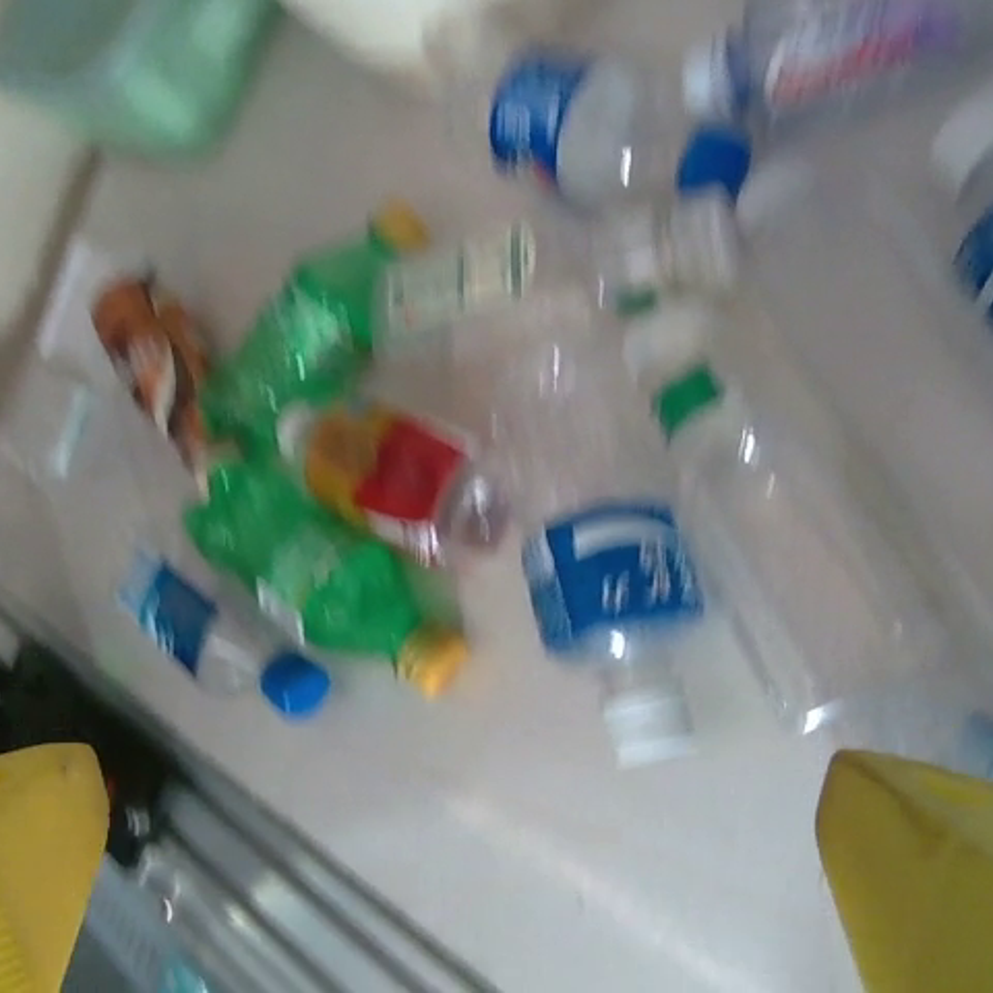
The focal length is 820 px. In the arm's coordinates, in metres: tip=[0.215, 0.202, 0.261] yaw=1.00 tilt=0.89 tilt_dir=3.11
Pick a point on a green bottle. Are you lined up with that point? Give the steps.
Green bottle: at (334, 584)
Where the gripper would land if lowered straight down: (823, 741)
Gap right in the picture: about -0.193 m
Gap up in the picture: about 0.066 m
Picture right, in the arm's axes = (cos(yaw), sin(yaw)) = (cos(1.00), sin(1.00)) = (0.540, 0.841)
Picture up, in the arm's axes = (-sin(yaw), cos(yaw)) = (-0.841, 0.540)
Move = gap right * picture right + gap up * picture up = -0.193 * (0.540, 0.841) + 0.066 * (-0.841, 0.540) = (-0.160, -0.127) m
New position = tip + move = (0.215, 0.202) + (-0.160, -0.127) = (0.055, 0.075) m
Distance to move = sqrt((-0.160)^2 + (-0.127)^2) = 0.204 m
Lined up (within 0.02 m)? 0.204 >= 0.02, so no
